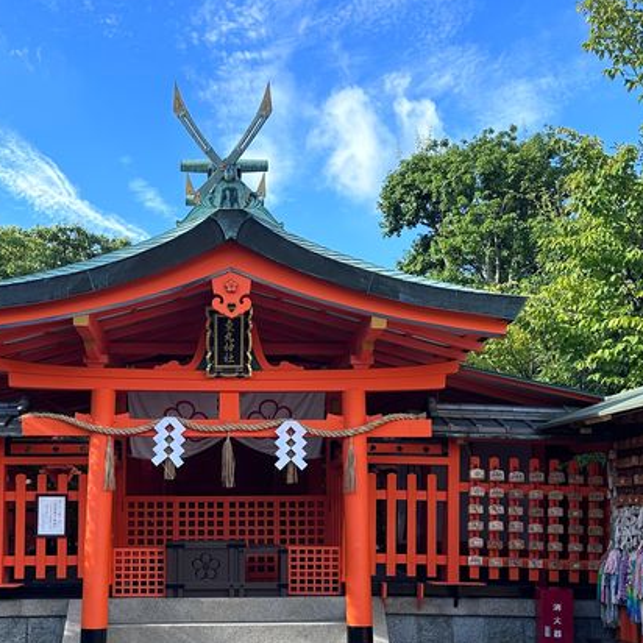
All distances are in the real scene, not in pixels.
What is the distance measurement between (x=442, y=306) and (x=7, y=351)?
4.34 metres

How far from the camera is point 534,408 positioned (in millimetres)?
10565

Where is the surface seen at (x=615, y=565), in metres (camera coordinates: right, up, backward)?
(3.02, -2.52, -9.32)

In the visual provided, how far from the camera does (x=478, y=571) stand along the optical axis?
9935 mm

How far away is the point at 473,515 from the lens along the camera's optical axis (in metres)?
9.95

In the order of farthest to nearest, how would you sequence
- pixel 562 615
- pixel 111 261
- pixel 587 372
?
pixel 587 372 → pixel 562 615 → pixel 111 261

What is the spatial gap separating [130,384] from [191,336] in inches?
49.8

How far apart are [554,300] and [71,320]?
963 centimetres

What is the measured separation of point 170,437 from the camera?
8.53 metres

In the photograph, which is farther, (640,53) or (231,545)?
(640,53)

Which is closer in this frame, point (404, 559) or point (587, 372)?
point (404, 559)

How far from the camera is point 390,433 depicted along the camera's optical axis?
8.96 m

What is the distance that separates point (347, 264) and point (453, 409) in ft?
9.23

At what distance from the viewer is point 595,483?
1024 centimetres

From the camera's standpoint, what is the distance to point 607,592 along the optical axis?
9441 mm

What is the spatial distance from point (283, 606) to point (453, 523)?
6.82ft

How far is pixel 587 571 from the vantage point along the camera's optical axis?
10.2m

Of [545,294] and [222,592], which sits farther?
[545,294]

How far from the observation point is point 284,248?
8132 millimetres

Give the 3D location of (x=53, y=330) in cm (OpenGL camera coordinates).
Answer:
(-261, -8, -829)

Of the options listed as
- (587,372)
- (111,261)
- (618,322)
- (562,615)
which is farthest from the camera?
(587,372)

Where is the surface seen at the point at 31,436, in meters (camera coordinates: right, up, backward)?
(-3.04, -1.20, -8.93)

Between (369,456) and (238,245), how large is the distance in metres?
3.06
